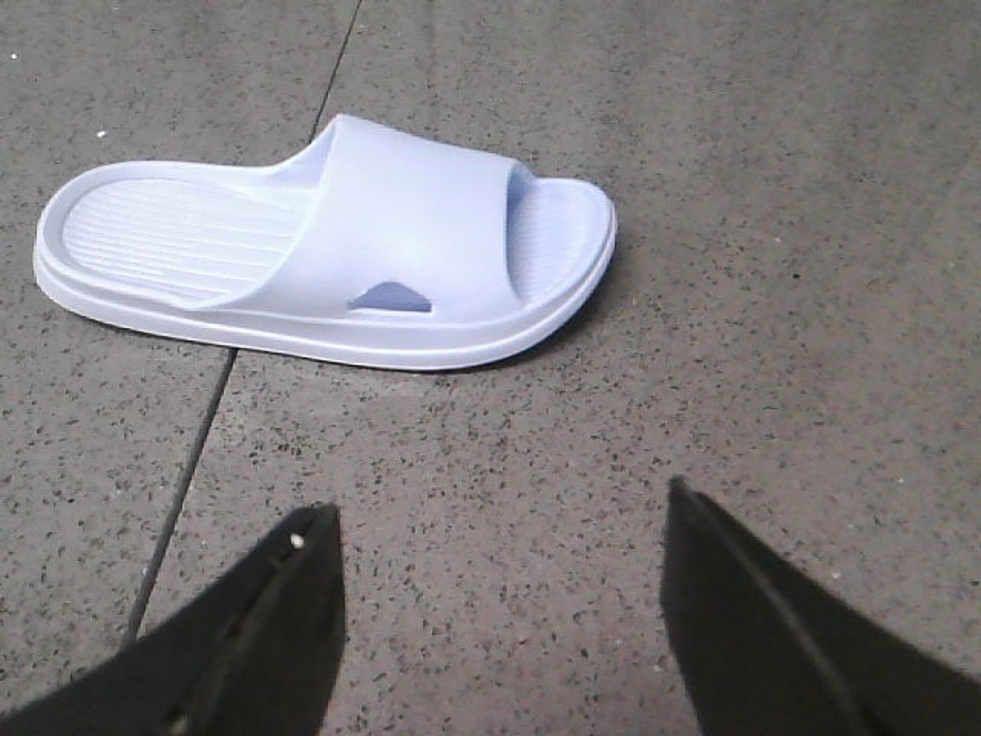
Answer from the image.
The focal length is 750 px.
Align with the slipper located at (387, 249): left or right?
Left.
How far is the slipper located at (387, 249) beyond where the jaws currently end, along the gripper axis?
Approx. 17.9cm.
